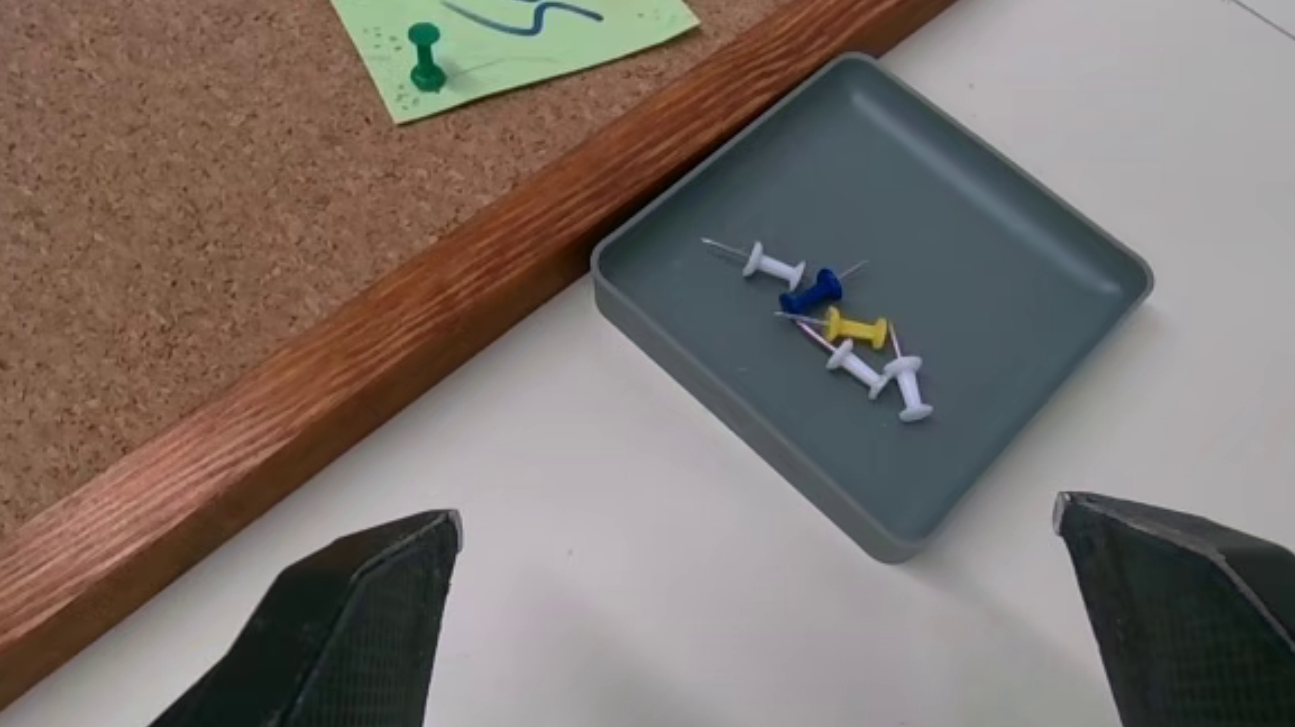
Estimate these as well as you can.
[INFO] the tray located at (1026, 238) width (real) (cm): 8.9
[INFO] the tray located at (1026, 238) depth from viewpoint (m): 0.204
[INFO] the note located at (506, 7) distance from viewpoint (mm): 209
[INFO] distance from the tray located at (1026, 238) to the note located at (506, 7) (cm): 13.4
